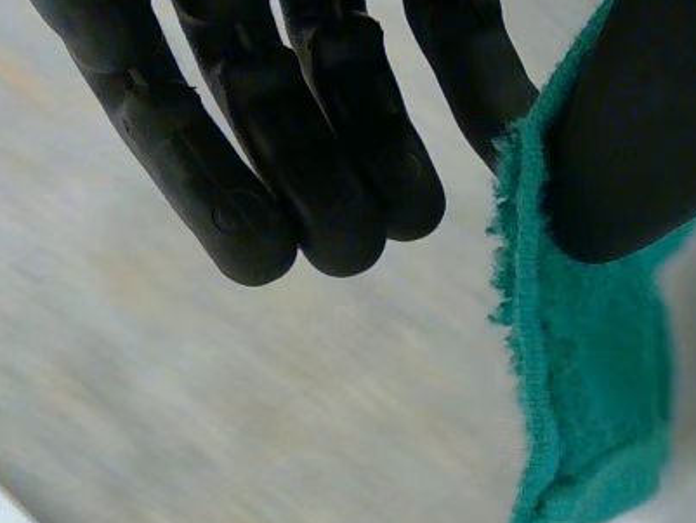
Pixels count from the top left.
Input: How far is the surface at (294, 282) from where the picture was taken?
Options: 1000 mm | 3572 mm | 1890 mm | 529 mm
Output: 529 mm
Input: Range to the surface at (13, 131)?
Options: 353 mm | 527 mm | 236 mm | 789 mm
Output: 527 mm
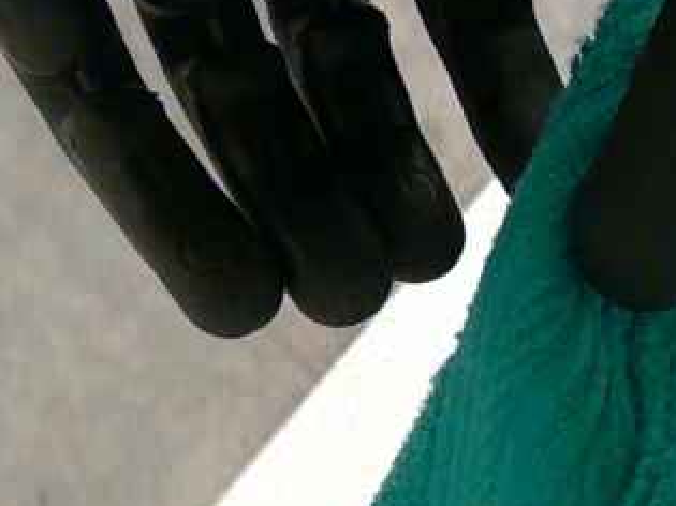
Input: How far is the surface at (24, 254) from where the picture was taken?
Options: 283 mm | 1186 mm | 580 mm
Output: 580 mm
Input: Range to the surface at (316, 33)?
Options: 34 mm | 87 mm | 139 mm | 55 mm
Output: 139 mm
